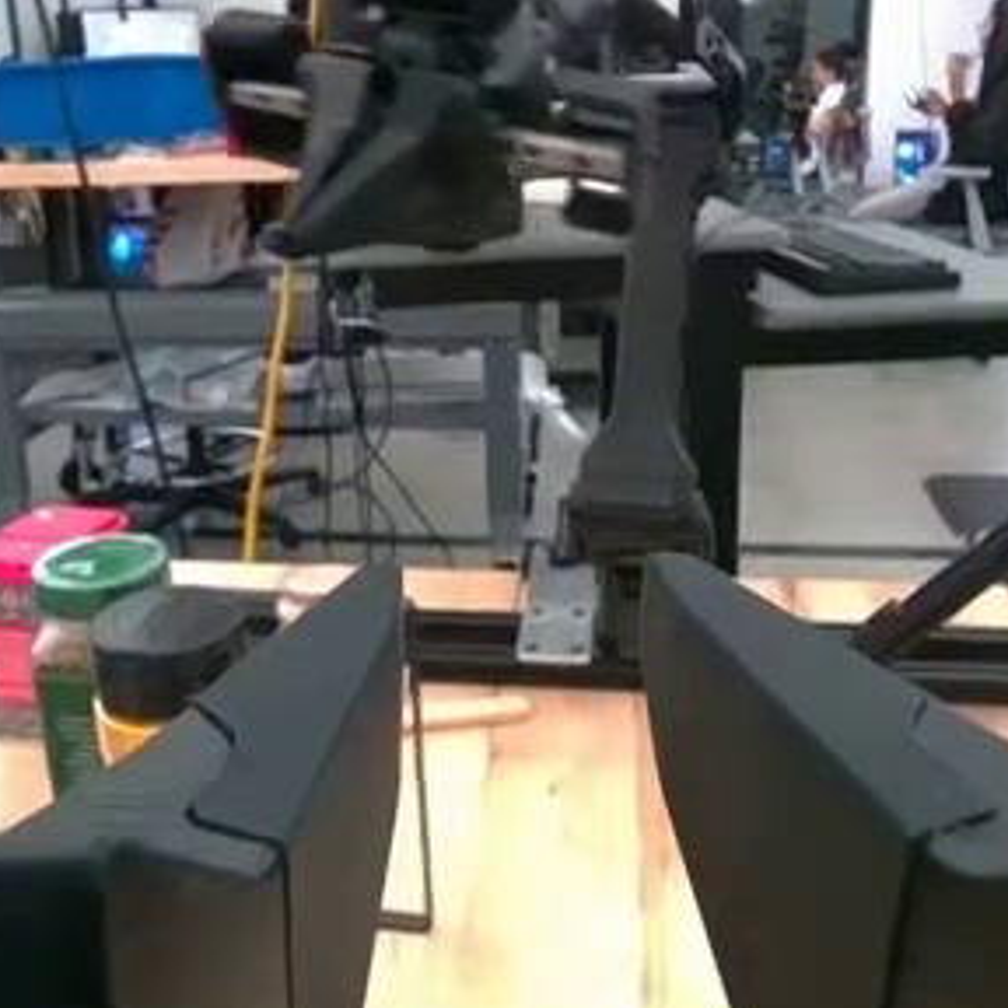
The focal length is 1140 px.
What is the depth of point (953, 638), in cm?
82.0
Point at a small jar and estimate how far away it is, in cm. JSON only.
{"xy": [169, 642], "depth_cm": 32.2}
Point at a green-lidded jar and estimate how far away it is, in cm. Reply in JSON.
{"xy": [110, 565], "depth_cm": 38.9}
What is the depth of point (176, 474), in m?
3.061
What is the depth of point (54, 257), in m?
2.858
